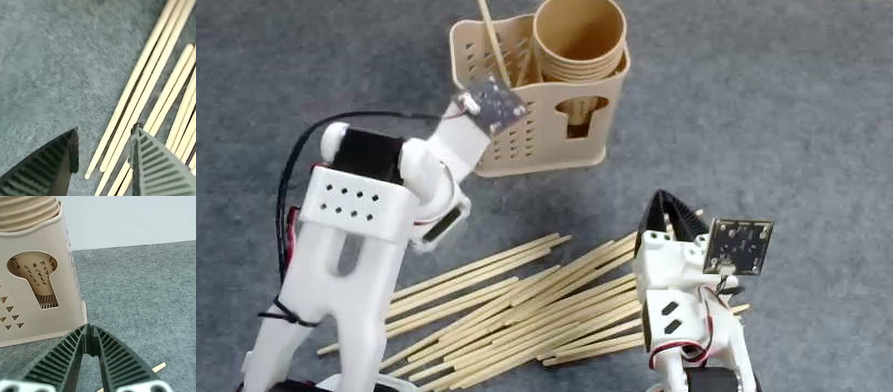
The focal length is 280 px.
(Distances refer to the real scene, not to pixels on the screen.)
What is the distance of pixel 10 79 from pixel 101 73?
3.12 inches

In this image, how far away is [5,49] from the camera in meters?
0.229

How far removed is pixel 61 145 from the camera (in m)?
0.118

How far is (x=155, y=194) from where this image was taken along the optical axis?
0.285 ft

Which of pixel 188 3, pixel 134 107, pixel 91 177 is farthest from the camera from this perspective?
pixel 91 177

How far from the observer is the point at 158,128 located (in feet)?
0.747

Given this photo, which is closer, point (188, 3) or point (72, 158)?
point (72, 158)

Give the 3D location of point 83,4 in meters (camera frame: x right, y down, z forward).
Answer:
(-0.011, -0.071, 0.211)

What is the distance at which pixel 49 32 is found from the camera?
220 mm

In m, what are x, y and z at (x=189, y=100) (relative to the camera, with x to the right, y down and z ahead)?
(0.069, 0.002, 0.215)

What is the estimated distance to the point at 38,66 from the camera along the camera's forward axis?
229 millimetres

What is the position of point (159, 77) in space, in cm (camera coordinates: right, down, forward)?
(4.8, -1.6, 21.8)

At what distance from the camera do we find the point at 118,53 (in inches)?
8.55

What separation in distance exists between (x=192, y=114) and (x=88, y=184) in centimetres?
11.0

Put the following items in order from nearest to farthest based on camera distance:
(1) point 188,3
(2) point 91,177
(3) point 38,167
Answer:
(3) point 38,167
(1) point 188,3
(2) point 91,177

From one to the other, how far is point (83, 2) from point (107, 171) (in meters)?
0.143

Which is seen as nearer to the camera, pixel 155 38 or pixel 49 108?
pixel 155 38

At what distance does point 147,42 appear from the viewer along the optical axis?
0.210 meters

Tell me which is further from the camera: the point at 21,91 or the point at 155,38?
the point at 21,91

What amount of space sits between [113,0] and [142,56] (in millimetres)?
47

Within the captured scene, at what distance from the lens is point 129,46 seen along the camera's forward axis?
8.44 inches

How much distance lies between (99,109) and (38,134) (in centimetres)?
6.0
